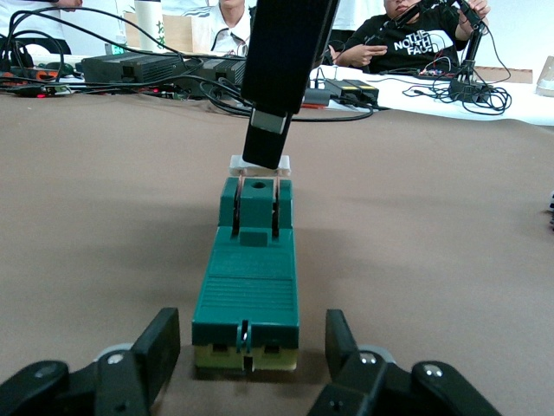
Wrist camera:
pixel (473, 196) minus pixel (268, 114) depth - 0.131 meters
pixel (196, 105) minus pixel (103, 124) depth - 0.118 meters
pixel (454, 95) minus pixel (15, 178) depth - 0.511 meters
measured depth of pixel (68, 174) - 0.312 meters
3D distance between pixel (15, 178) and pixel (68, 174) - 0.042 meters
